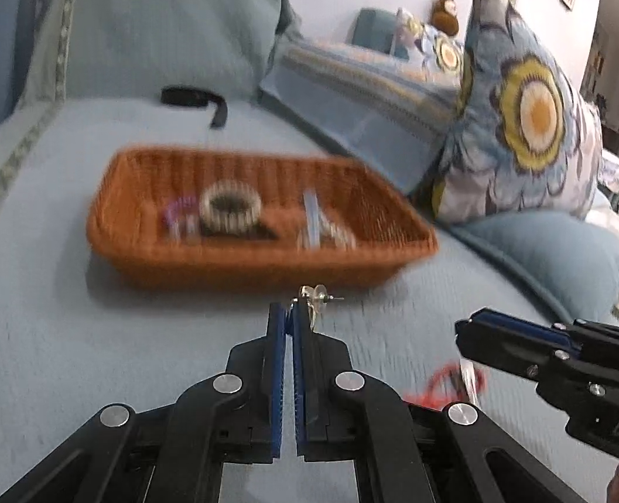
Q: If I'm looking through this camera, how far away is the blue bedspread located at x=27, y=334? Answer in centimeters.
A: 19.2 cm
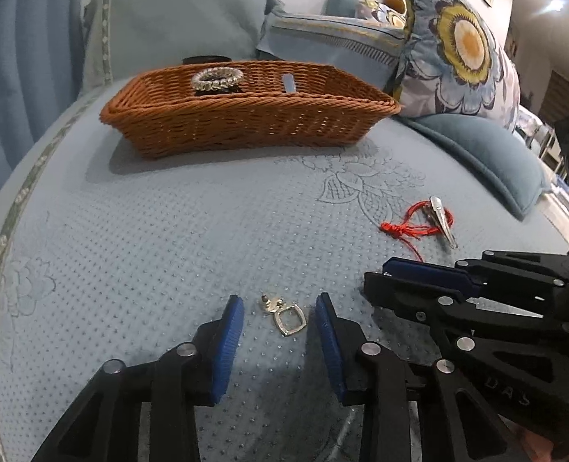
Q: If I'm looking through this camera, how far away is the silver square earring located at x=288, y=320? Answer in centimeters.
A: 12.0 cm
